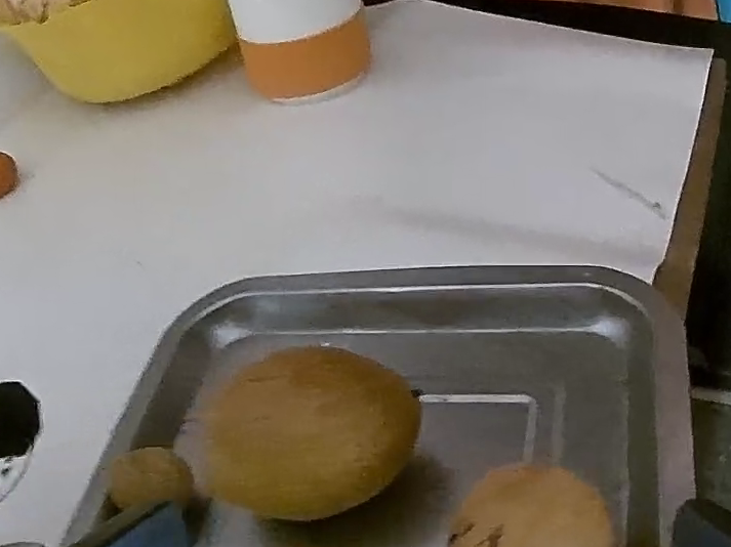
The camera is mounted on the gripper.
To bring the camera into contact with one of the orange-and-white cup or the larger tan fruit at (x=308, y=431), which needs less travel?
the larger tan fruit
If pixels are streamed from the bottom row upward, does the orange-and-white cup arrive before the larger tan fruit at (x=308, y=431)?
no
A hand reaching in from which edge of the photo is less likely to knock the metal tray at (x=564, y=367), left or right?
left
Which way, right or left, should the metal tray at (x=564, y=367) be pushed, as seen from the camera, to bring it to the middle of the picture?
left
